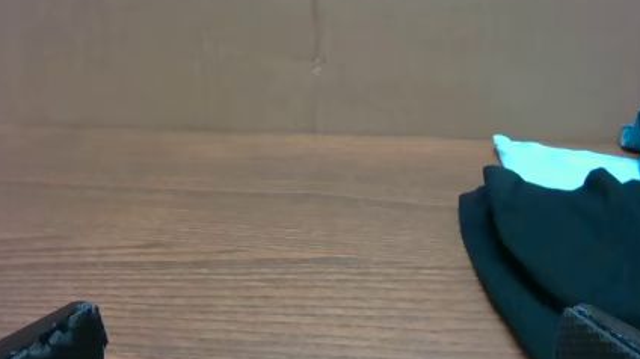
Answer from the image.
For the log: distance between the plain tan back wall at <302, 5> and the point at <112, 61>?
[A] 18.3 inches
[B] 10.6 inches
B

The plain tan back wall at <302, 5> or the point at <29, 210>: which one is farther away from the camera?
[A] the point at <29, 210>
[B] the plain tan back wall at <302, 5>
B

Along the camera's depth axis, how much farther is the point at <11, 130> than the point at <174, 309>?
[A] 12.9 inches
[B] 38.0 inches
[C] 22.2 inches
A

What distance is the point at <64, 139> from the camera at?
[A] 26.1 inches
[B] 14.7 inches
A

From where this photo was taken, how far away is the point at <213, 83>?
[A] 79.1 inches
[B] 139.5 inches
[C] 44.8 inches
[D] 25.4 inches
D

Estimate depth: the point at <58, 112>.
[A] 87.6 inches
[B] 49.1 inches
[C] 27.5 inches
C

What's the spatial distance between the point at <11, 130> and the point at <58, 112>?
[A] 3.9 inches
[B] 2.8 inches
B

